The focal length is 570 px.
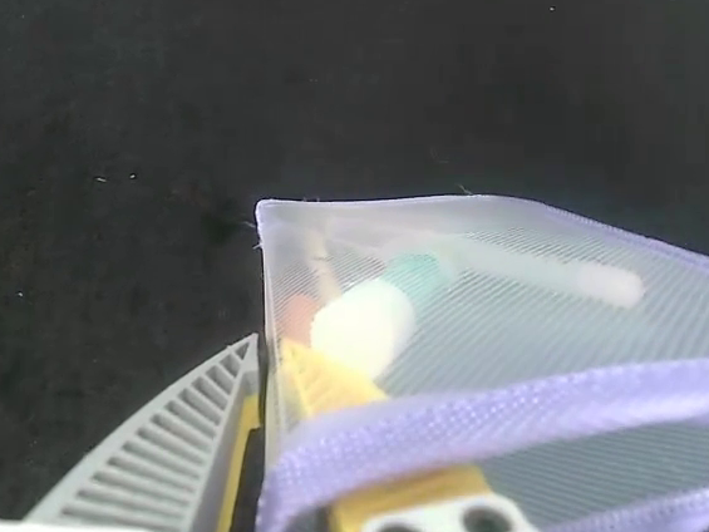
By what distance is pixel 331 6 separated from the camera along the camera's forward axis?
253 millimetres

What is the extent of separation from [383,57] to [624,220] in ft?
0.467

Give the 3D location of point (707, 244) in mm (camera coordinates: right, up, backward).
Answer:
(180, 11, -301)

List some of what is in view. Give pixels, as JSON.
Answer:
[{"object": "white pen", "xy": [556, 275]}, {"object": "white-capped stick", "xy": [363, 320]}]

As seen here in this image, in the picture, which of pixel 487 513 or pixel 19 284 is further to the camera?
pixel 19 284

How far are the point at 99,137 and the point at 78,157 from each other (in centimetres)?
1.2

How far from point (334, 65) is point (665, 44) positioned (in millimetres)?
166

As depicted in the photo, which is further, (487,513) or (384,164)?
(384,164)

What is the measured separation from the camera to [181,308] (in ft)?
0.802

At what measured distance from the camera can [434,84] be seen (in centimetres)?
26.4

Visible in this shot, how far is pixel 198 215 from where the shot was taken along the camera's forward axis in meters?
0.244

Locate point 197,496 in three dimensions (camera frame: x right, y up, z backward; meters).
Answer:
(-0.023, -0.034, -0.085)

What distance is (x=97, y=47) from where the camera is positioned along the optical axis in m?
0.236

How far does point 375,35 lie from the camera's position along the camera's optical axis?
258 millimetres

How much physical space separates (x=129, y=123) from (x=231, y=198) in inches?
2.09

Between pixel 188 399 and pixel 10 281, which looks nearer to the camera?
pixel 188 399

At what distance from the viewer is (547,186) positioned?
27.6 cm

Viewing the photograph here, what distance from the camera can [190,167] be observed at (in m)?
0.243
